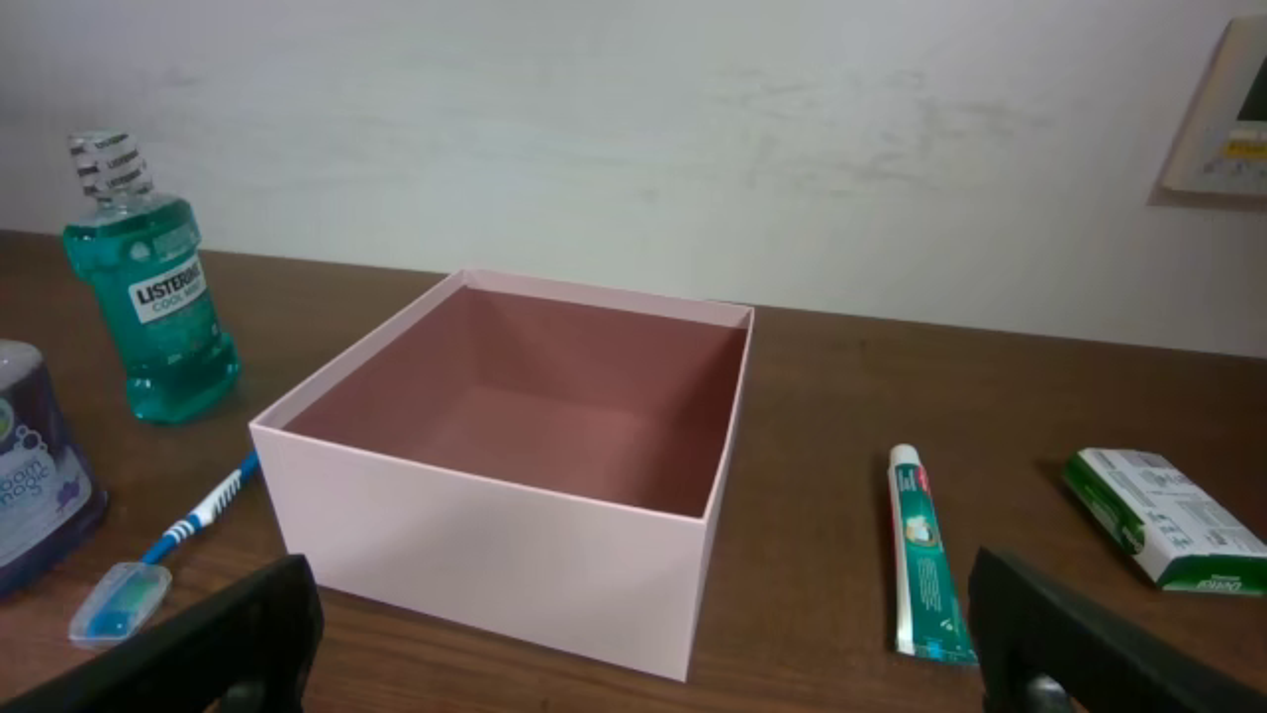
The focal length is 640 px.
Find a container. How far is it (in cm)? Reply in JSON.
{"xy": [495, 454], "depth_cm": 40.2}
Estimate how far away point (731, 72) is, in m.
0.533
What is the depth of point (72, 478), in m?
0.318
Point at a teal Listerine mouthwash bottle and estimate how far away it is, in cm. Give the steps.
Location: (133, 240)
Edges: (92, 131), (198, 413)
Size in the image = √((198 - 92)² + (413 - 131)²) = 301 px
True size ≈ 17.8 cm
Distance = focal length × true size / size in the image = 640 × 17.8 / 301 = 37.8 cm
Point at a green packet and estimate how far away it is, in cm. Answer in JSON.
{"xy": [1190, 543], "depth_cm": 31.5}
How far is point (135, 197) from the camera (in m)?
0.373
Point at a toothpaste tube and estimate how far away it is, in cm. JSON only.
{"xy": [935, 636], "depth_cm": 28.4}
